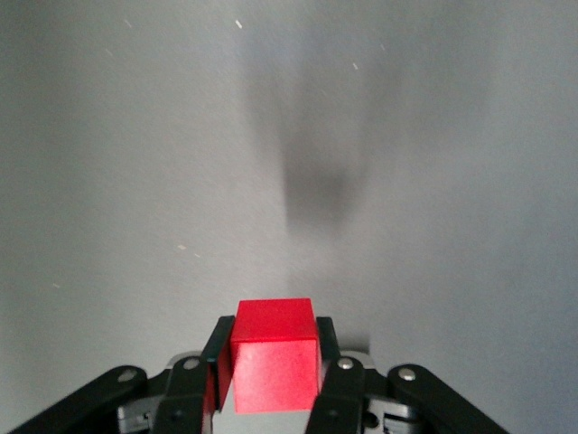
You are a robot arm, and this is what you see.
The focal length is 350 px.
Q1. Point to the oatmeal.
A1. I don't see any oatmeal in this image.

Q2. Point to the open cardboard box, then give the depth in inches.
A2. I'd need a view that shows the open cardboard box, and this one doesn't.

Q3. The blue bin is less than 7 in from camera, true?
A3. I don't see the blue bin anywhere in the frame.

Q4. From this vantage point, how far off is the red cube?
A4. 5 in

